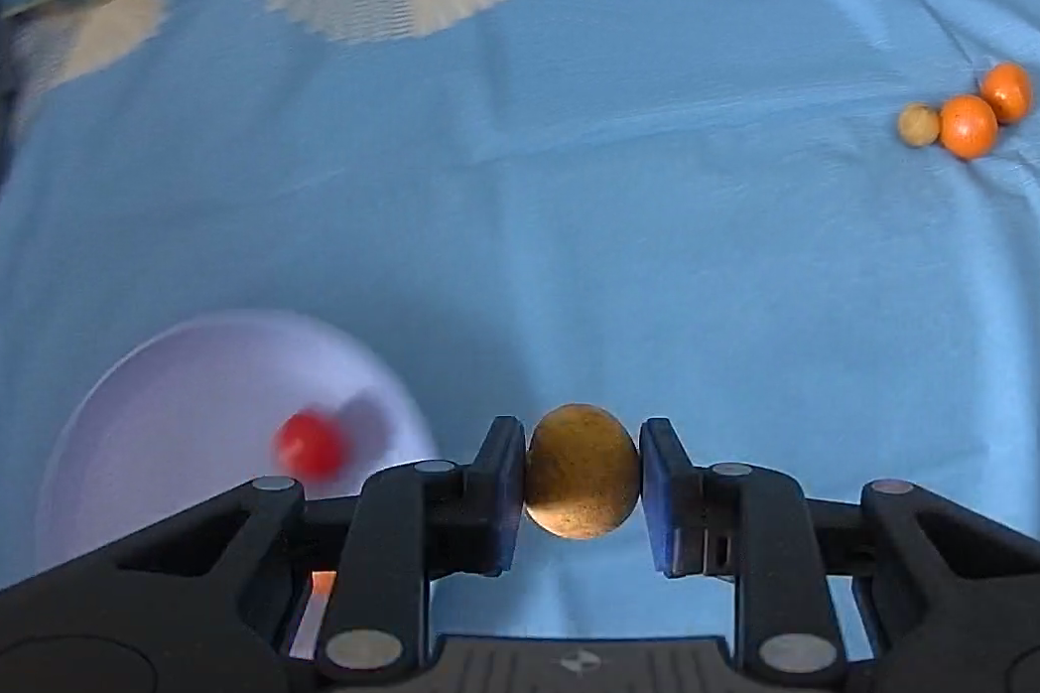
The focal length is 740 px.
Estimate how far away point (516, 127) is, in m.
0.415
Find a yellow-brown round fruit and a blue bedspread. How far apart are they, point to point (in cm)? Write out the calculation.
Yellow-brown round fruit: at (582, 469), depth ≈ 12.7 cm
Blue bedspread: at (642, 191), depth ≈ 39.3 cm
Gap across the image ≈ 7.9 cm
Depth gap = 39.3 - 12.7 = 26.6 cm
Straight-line distance = √(gap across the image² + depth gap²) = √(7.9² + 26.6²) = 27.7 cm
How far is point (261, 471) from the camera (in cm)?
30.3
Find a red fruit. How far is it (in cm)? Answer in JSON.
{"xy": [311, 442], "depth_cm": 29.5}
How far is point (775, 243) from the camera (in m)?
0.375
